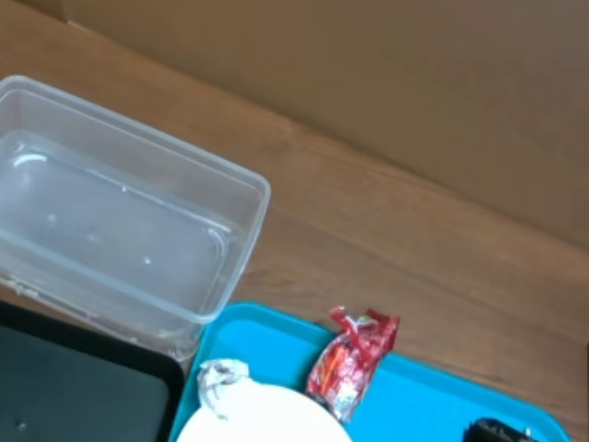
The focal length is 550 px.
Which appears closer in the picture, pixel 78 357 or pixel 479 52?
pixel 78 357

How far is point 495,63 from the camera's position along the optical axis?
0.67 metres

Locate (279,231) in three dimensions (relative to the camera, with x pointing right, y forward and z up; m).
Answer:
(-0.021, 0.682, -0.013)

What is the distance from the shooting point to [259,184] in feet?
1.89

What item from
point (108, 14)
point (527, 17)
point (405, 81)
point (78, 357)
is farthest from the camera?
point (108, 14)

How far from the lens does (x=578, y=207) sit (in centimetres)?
78.3

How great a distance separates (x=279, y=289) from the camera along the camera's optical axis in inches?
24.91

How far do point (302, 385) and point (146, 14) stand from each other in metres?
0.54

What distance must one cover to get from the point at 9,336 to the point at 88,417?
0.11 metres

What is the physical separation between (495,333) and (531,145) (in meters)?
0.24

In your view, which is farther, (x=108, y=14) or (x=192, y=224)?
(x=108, y=14)

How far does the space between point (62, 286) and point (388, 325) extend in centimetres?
34.2

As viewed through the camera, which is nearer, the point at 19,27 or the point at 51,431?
the point at 51,431

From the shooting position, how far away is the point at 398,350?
2.092 ft

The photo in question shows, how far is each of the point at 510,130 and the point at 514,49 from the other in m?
0.11

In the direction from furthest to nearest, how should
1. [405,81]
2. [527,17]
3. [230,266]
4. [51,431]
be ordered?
[405,81] → [527,17] → [230,266] → [51,431]

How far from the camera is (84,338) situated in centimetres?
51.0

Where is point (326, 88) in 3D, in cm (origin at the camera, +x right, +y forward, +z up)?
(3.9, 75.7, 17.7)

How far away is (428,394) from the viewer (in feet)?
2.02

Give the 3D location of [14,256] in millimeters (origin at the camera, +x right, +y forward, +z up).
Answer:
(-274, 497, -34)

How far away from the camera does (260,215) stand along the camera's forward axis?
552 millimetres

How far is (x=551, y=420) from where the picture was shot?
0.63 m

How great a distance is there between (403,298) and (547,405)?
7.68 inches
